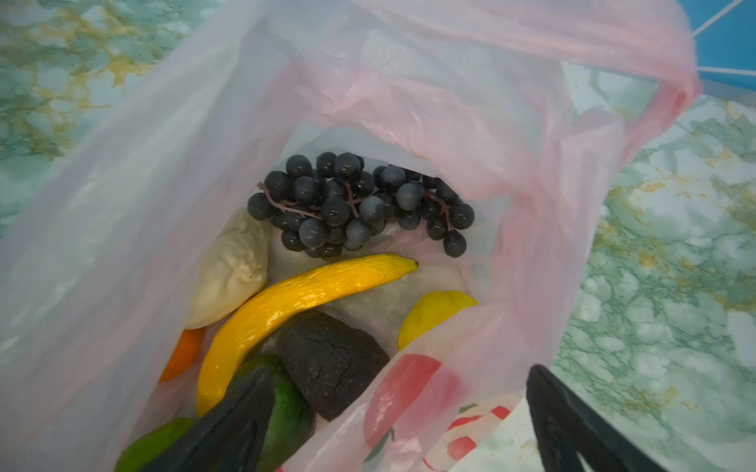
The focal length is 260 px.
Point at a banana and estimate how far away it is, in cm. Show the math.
Location: (294, 302)
Opposite edges: (200, 374), (376, 254)
Apparent size = √((376 − 200)² + (374 − 254)²) = 213 px
Actual size ≈ 15.1 cm
Distance = focal length × actual size / apparent size = 260 × 15.1 / 213 = 18.4 cm
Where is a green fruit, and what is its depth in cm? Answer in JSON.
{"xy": [290, 408], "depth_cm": 17.3}
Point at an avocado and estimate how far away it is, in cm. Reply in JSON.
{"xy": [327, 359], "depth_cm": 17.3}
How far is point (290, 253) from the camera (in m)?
0.231
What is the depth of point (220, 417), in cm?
6.8
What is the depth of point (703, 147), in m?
0.259
